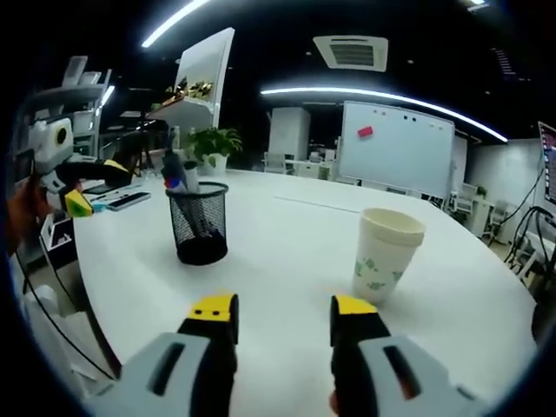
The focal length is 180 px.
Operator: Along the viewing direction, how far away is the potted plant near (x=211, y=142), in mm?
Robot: 927 mm.
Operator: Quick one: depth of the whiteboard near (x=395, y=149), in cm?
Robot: 107.8 cm.
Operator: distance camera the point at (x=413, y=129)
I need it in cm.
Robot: 97.4 cm.
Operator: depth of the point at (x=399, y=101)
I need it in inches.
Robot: 132.3 in.
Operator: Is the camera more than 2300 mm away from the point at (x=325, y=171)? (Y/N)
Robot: Y.
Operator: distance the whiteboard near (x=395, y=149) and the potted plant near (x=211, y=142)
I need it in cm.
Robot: 120.6 cm.
